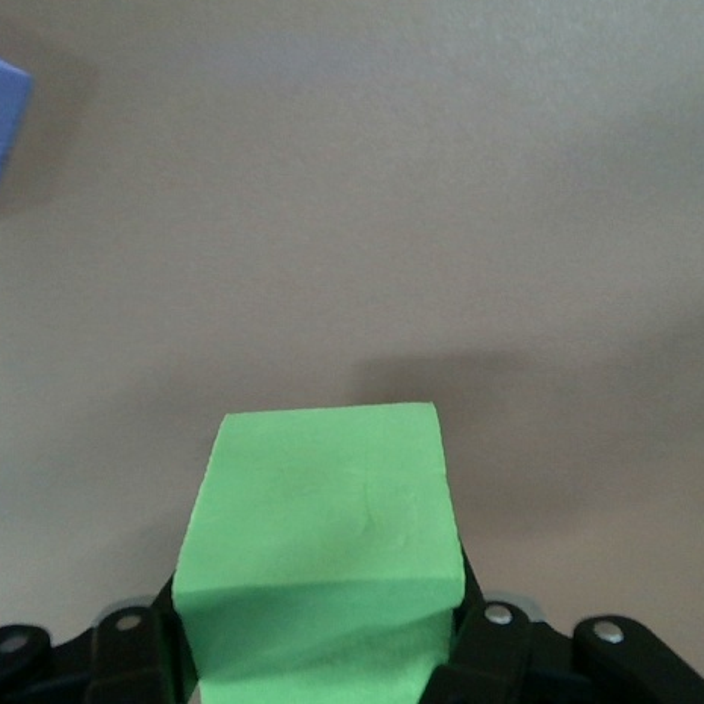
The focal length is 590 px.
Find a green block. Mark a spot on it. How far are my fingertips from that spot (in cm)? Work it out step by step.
Where the fingertips would meet: pixel (330, 556), depth ≈ 16.4 cm
Green block: pixel (320, 576), depth ≈ 11.5 cm
Forward = object depth − fingertip depth = 11.5 − 16.4 = -4.9 cm
Right of the fingertips ≈ 0.1 cm
Down from the fingertips ≈ -1.4 cm
Distance = √(forward² + right² + down²) = √((-4.9)² + 0.1² + (-1.4)²) = 5.1 cm
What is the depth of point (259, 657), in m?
0.12
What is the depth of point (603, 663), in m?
0.10
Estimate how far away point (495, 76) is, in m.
0.20
